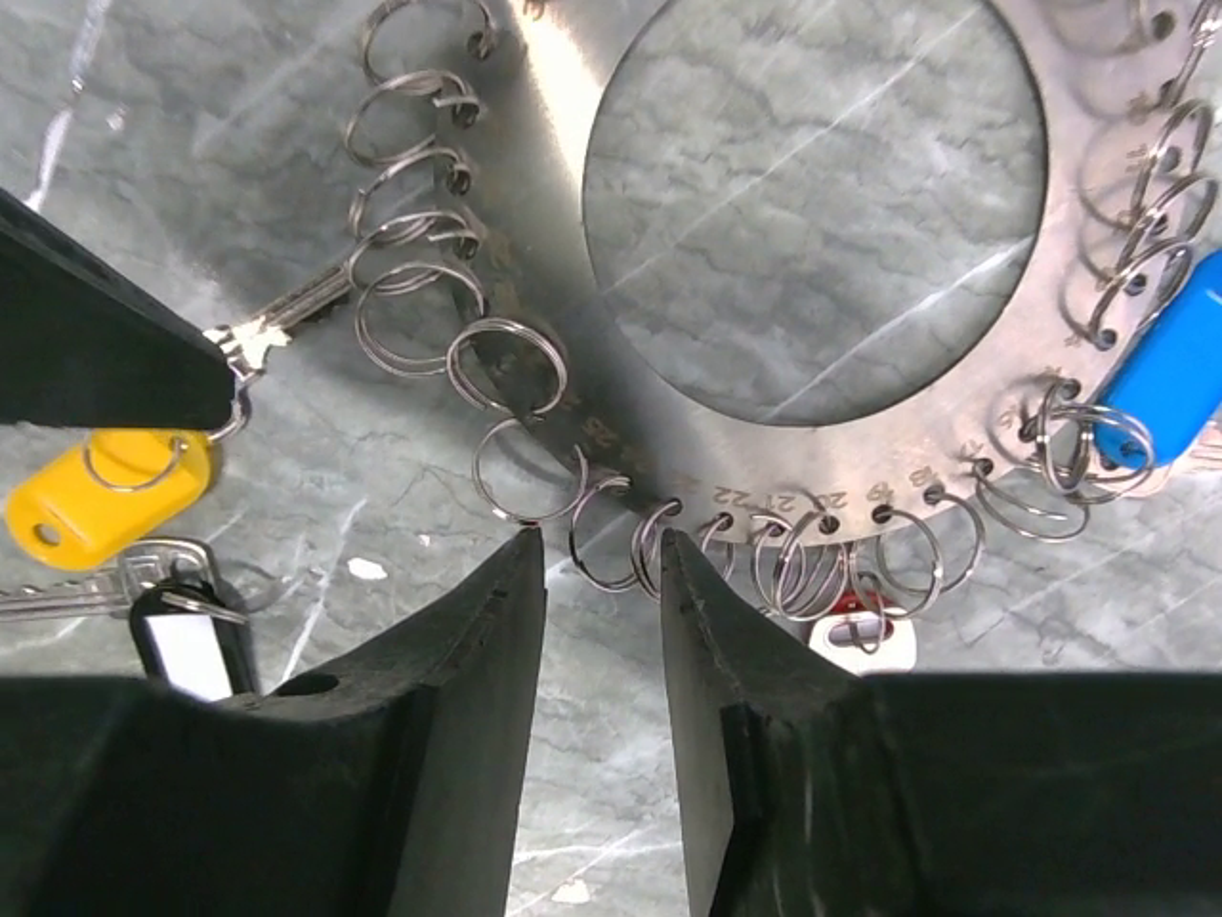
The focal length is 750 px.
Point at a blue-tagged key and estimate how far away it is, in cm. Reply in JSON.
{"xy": [1169, 383], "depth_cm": 15.1}
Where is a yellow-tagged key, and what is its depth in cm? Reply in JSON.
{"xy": [111, 488], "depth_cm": 14.6}
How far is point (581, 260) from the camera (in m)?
0.144
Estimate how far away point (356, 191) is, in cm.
13.8
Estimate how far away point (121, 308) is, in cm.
8.2
